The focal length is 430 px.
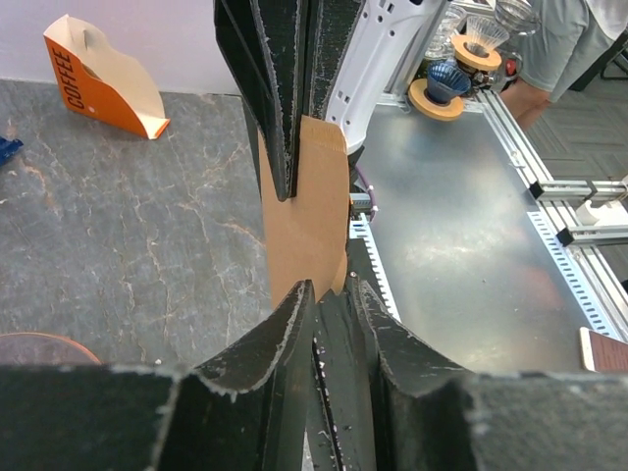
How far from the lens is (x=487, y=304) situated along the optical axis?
63.3 centimetres

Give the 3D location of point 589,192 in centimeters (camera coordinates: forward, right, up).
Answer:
(82.6, 55.8, 8.7)

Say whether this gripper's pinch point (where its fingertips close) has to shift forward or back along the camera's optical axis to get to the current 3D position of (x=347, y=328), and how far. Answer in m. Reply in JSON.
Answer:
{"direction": "forward", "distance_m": 0.407}

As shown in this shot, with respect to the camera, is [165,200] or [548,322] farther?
[548,322]

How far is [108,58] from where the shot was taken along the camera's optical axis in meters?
0.592

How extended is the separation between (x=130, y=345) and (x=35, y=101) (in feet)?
1.369

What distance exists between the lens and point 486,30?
0.904 m

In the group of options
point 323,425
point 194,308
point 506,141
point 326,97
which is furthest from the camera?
point 506,141

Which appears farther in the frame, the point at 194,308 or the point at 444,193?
the point at 444,193

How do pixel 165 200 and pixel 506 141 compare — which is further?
pixel 506 141

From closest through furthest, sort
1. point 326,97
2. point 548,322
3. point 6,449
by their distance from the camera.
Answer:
point 6,449
point 326,97
point 548,322

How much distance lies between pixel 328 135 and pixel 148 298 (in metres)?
0.445

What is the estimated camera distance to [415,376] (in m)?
0.069

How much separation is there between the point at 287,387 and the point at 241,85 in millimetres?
139

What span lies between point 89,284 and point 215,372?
1.646 feet

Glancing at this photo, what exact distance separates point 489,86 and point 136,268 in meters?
0.891

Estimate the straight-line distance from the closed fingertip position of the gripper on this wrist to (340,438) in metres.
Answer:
0.389

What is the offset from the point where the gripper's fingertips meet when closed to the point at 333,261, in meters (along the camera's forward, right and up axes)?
(-0.003, 0.000, 0.010)

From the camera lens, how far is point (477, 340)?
1.944ft

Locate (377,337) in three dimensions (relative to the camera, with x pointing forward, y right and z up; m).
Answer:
(0.092, 0.014, -0.022)

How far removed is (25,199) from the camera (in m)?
0.552

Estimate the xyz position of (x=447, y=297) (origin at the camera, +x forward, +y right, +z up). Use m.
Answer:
(0.623, 0.200, -0.093)

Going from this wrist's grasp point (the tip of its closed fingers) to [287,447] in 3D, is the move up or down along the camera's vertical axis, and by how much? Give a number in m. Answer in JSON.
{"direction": "down", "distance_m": 0.018}

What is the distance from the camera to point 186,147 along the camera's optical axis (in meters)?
0.668

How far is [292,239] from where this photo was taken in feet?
0.583

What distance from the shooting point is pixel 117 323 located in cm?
49.2

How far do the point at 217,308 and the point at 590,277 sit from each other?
63.6 cm
